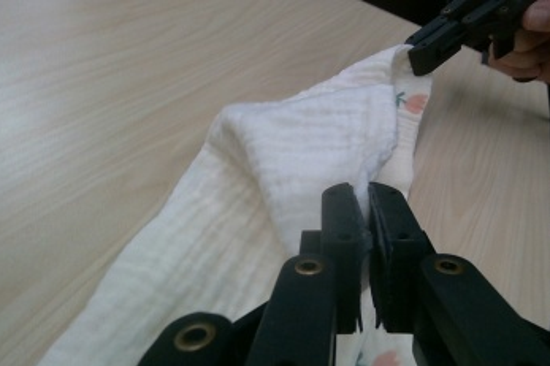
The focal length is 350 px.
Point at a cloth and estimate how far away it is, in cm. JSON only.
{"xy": [320, 138], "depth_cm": 16.5}
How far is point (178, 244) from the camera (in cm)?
17.4
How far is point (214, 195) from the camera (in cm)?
19.6
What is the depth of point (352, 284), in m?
0.075
